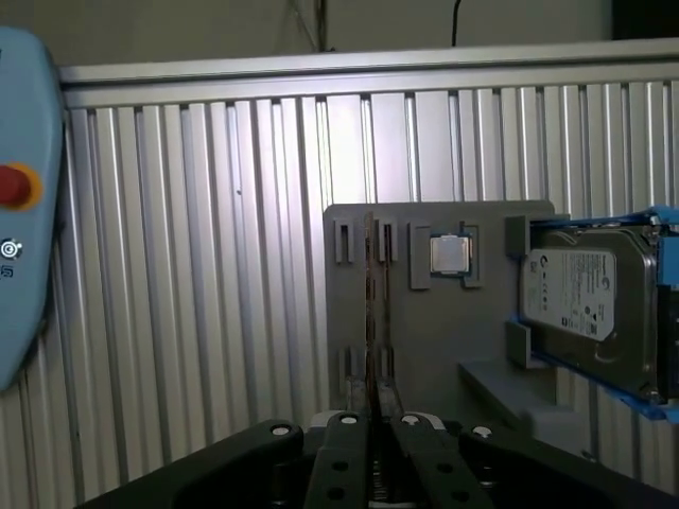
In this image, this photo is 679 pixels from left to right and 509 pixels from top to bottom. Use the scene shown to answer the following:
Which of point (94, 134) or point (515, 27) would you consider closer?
point (94, 134)

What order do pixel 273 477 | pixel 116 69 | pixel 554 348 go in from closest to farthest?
pixel 273 477
pixel 554 348
pixel 116 69

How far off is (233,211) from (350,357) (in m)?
0.163

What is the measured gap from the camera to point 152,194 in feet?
1.191

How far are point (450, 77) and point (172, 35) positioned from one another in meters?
0.922

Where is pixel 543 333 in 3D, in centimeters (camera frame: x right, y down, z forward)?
(16.1, 5.9, 33.1)

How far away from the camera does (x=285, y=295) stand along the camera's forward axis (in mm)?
373

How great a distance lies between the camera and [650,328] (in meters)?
0.229

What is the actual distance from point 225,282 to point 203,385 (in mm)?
95

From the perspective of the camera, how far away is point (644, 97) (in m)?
0.381

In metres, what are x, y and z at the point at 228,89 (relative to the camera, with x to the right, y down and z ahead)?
(-0.097, -0.148, 0.363)

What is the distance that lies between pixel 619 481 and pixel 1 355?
1.360 feet

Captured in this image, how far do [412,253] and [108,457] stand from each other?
0.325 meters

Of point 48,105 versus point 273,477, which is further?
point 48,105

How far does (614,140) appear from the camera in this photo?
0.381 meters

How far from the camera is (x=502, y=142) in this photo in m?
0.375

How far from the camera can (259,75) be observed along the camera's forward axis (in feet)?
1.199

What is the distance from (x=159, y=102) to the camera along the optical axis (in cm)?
36.1

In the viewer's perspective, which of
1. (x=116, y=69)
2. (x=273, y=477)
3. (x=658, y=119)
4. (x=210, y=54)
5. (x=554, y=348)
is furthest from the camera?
(x=210, y=54)

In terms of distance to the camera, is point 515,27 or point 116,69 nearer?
point 116,69

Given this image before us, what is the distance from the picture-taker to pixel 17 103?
0.325 metres

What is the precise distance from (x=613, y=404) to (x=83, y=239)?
50.8 centimetres

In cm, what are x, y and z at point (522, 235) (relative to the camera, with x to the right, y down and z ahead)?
(14.7, -1.9, 33.7)
